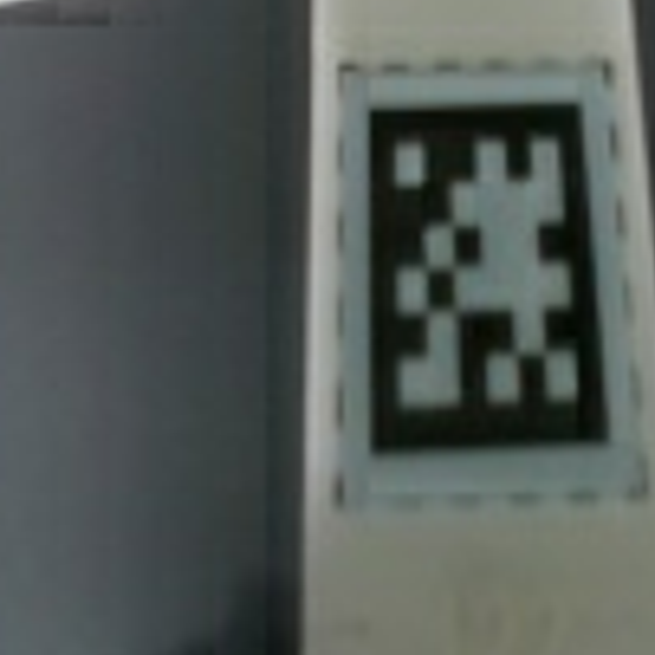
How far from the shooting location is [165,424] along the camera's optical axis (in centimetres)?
34.1

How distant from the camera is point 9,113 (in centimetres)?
27.6

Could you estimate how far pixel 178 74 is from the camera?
0.268 metres

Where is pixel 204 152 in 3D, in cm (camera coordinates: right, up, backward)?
(-3.3, 2.7, -28.0)

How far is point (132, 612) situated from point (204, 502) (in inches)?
2.12

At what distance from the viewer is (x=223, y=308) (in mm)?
312

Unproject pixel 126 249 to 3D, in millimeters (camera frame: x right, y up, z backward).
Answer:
(-57, 13, -300)

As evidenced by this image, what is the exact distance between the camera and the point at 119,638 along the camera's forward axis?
1.341 feet

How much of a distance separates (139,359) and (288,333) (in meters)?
0.047

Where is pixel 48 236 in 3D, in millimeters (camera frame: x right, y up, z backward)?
(-78, 15, -298)

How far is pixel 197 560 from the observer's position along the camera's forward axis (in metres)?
0.380

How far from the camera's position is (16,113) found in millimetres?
276

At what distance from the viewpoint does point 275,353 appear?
32.2cm

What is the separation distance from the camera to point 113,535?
0.374 m
